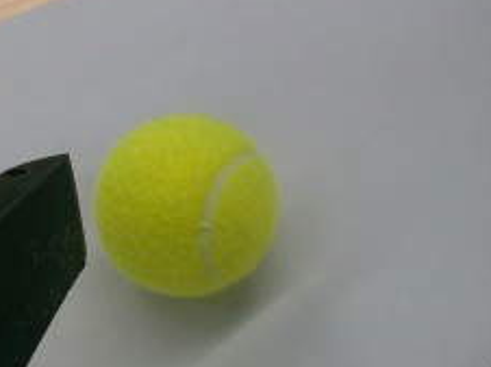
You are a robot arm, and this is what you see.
Q1. Would a 10 cm slot accommodate the tennis ball seen at [185, 194] widthwise? Yes or no?
A1. Yes

Q2. How far does the camera sit from the tennis ball seen at [185, 194], in cm? Leave out the unit.
A2. 14.4

